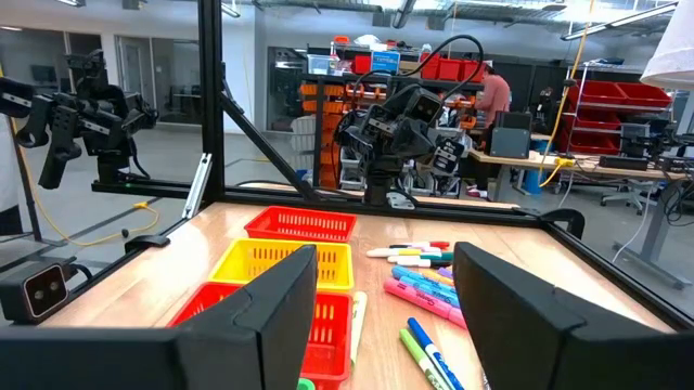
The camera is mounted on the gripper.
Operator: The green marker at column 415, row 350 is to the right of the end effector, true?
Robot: yes
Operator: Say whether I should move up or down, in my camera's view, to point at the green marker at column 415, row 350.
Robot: down
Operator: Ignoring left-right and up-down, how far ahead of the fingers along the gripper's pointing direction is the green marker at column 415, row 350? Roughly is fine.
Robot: approximately 0.18 metres
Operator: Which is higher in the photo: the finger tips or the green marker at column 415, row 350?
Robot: the finger tips
